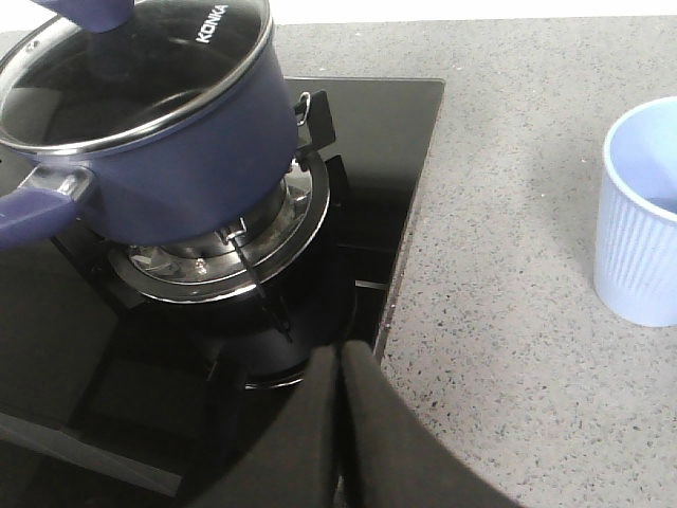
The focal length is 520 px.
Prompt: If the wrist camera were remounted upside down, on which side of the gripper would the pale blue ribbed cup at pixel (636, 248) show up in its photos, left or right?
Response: left

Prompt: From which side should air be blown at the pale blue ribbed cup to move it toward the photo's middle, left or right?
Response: right

